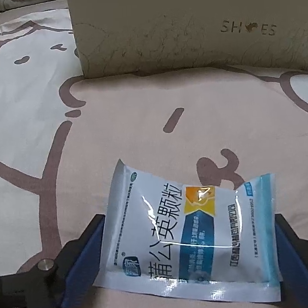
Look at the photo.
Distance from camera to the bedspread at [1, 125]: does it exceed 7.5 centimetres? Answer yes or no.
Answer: yes
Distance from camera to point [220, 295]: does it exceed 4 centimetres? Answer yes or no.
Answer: yes
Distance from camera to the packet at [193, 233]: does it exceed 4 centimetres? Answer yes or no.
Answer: yes
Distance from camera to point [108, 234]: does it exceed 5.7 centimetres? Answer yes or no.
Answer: yes
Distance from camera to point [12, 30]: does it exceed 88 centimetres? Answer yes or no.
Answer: no
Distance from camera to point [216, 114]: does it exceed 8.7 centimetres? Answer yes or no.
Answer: yes
